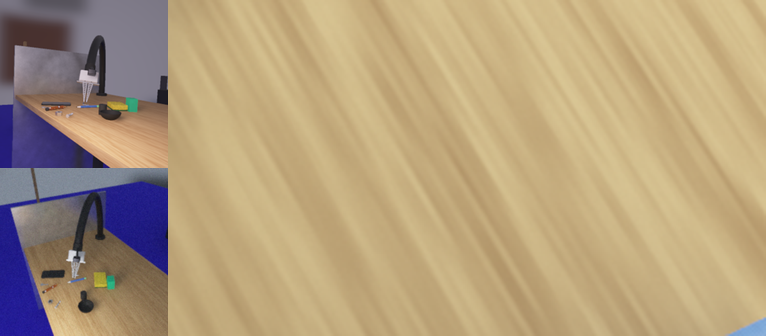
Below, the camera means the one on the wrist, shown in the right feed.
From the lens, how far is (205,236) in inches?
6.51

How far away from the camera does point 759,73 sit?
0.559 feet

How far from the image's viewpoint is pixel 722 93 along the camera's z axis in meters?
0.170

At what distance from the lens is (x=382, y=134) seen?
0.169m

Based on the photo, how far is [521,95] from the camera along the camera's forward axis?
17.0cm

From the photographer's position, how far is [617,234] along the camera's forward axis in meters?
0.164

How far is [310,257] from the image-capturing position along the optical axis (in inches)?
6.47
